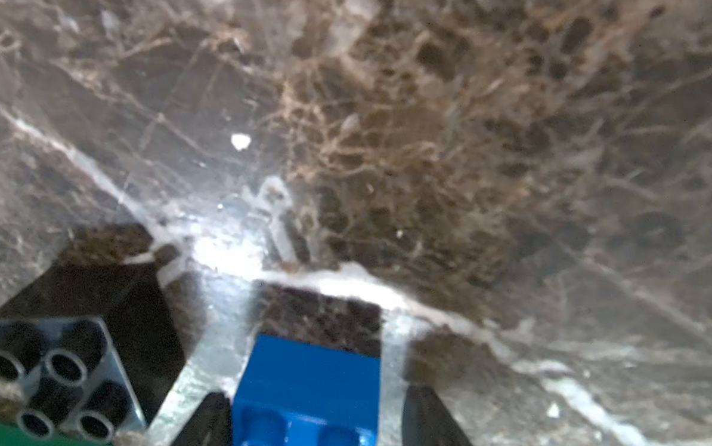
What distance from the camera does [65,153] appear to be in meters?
0.086

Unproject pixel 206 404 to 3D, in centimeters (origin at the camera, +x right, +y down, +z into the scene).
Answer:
(-3.3, 3.6, 8.8)

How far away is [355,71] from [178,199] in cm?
4.9

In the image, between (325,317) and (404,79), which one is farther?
(325,317)

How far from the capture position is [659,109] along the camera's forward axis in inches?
2.90

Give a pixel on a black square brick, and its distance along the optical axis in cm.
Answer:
(86,353), 8.1 cm

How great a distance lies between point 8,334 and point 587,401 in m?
0.134

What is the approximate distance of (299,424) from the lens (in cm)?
8.9

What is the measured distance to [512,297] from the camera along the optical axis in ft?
0.306

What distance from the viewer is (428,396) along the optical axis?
98mm

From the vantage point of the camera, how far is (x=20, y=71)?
0.078m

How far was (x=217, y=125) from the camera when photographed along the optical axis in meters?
0.080

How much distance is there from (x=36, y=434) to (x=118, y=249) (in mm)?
43

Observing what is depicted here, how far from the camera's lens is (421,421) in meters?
0.088

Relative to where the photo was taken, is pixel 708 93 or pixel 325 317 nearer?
pixel 708 93

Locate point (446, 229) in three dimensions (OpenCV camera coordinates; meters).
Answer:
(0.019, 0.001, 0.087)

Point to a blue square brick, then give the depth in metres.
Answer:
(306, 422), 0.088 metres

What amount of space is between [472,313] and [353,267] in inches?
1.13
